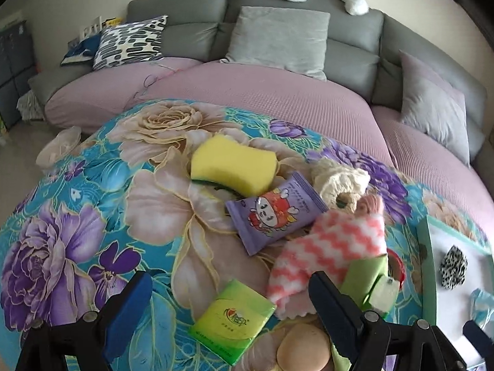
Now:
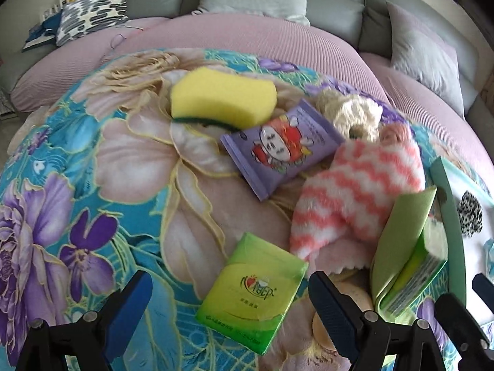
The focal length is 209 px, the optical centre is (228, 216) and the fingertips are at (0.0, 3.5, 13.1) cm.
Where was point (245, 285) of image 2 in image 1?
[227, 314]
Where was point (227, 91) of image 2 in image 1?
[236, 162]
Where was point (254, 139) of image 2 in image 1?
[251, 207]
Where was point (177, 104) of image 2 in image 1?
[196, 167]
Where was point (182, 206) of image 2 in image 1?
[191, 252]
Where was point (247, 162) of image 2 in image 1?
[243, 224]
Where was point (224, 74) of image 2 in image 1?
[236, 144]
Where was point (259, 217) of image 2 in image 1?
[247, 267]
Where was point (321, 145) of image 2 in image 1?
[306, 213]
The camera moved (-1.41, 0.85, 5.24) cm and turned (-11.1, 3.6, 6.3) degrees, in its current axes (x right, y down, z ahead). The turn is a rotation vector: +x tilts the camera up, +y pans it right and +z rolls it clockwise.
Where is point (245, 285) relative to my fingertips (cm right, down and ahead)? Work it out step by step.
In image 1: (227, 314)
Lens distortion: small
With the camera's turn undone = (227, 314) rotated by (11.1, -3.6, -6.3) degrees = (222, 269)
Shift in x = 222 − 245 = -23 px
Pixels from centre = 222 − 228 = -6 px
Depth = (focal length × move right − pixels from centre × move ahead) / shift = (209 × (-1.41) − (-6) × 5.24) / (-23) = (-294.69 − (-31.44)) / (-23) = -263.25 / (-23) = 11.4 cm
Right of the camera = (x − centre x) × depth / focal length = (245 − 228) × 11.4 / 209 = 0.9 cm
Down from the camera = (y − centre y) × depth / focal length = (285 − 216) × 11.4 / 209 = 3.8 cm
Offset = (right, down, depth) − fingertips = (0.9, 3.8, 11.4) − (0.0, 3.5, 13.1) = (0.9, 0.3, -1.7) cm
Between the fingers? yes
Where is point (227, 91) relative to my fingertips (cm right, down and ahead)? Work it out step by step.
In image 1: (236, 162)
Lens distortion: too large to triangulate
Estimated depth ≈ 17.0 cm
Right of the camera ≈ -0.2 cm
Down from the camera ≈ -11.7 cm
Offset = (right, down, depth) − fingertips = (-0.2, -11.7, 17.0) − (0.0, 3.5, 13.1) = (-0.2, -15.2, 3.9) cm
Between the fingers? no
